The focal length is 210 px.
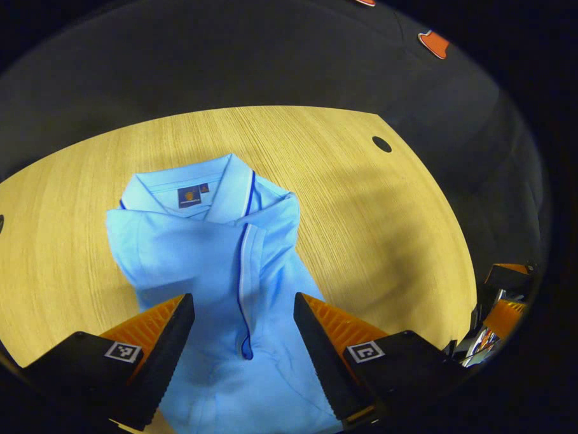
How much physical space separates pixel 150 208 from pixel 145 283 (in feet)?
0.33

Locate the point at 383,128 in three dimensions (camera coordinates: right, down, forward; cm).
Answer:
(24.0, -23.7, 41.4)

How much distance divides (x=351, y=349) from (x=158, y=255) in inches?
7.88

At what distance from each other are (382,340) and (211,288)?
166 mm

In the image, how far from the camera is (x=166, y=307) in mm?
108

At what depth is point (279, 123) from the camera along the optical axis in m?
0.31

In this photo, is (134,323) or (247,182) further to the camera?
(247,182)

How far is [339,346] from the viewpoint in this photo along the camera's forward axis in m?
0.08

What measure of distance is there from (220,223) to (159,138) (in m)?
0.19

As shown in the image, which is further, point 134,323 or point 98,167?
point 98,167

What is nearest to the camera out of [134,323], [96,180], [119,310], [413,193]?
[134,323]

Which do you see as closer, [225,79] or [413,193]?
[225,79]

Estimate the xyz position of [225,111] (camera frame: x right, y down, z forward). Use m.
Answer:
(-0.098, -0.207, 0.293)

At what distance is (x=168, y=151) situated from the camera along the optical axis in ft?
0.77

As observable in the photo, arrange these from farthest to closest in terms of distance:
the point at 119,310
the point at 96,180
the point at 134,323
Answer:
1. the point at 96,180
2. the point at 119,310
3. the point at 134,323

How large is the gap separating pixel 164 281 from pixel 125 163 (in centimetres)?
20.2

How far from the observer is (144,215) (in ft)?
0.62

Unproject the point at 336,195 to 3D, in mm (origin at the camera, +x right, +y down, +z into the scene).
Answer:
(70, -36, 291)

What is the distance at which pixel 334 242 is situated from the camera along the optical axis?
26.3 centimetres

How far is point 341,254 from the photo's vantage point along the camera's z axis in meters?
0.26

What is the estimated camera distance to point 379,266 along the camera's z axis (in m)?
0.26

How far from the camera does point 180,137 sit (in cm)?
24.9

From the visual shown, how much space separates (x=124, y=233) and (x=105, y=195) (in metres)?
0.08
